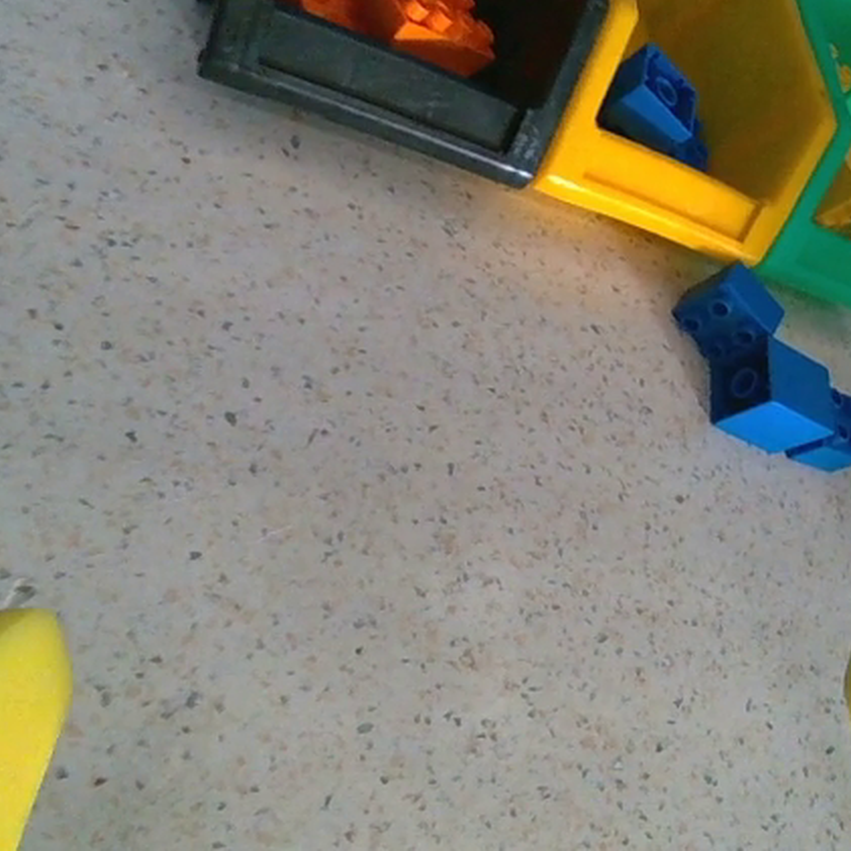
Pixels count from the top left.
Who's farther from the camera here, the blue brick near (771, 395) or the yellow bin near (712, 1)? the yellow bin
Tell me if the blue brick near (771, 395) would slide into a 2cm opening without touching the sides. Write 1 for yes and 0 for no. 0
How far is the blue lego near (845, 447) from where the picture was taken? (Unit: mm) 345mm
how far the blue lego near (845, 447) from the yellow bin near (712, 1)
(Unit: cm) 22.3cm
